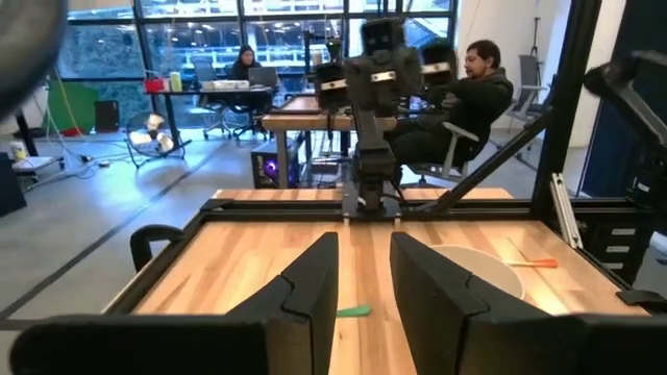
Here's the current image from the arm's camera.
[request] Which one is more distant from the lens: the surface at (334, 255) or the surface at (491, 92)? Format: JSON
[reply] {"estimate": "surface at (491, 92)"}
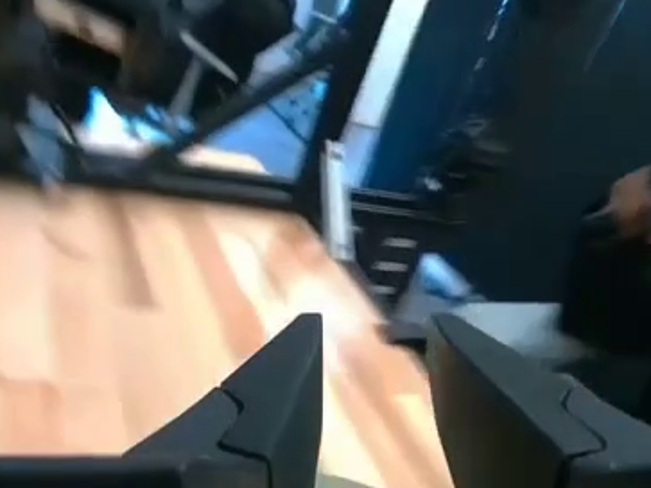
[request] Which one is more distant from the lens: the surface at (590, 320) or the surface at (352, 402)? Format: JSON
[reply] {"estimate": "surface at (590, 320)"}
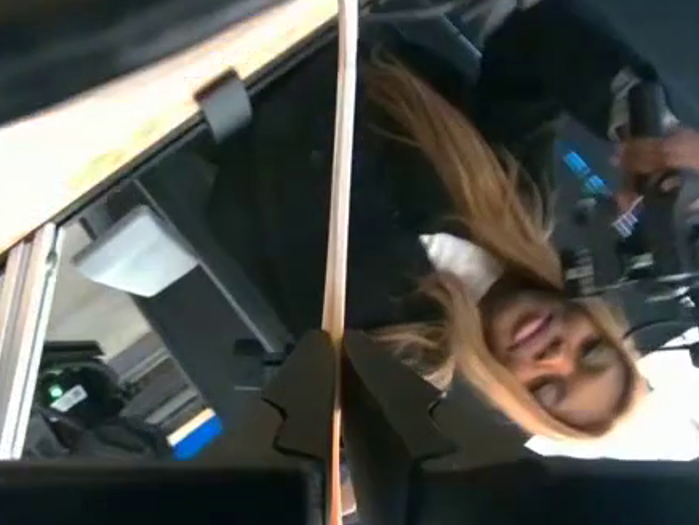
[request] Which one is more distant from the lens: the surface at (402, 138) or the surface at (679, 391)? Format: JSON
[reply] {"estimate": "surface at (679, 391)"}
